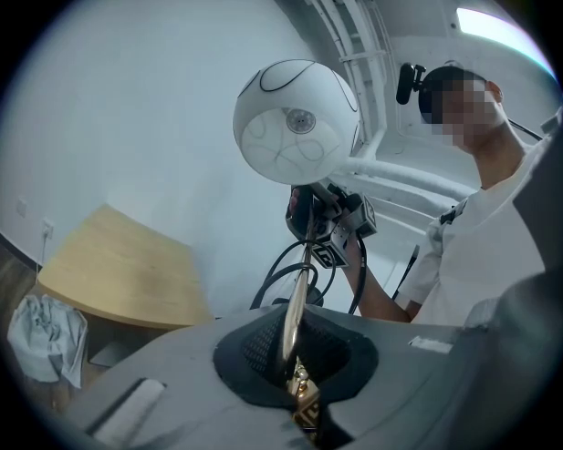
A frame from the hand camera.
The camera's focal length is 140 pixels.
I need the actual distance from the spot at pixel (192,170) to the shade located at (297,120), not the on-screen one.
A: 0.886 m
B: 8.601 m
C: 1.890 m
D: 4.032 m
A
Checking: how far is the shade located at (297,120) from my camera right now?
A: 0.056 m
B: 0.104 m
B
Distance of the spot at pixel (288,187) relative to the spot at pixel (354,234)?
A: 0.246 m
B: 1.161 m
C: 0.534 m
B
